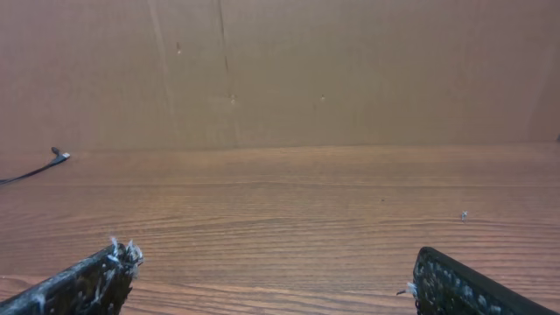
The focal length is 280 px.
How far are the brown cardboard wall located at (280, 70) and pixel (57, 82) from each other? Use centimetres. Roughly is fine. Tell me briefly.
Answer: Best guess: 52 centimetres.
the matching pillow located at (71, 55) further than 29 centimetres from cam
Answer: The camera can't see the matching pillow from here.
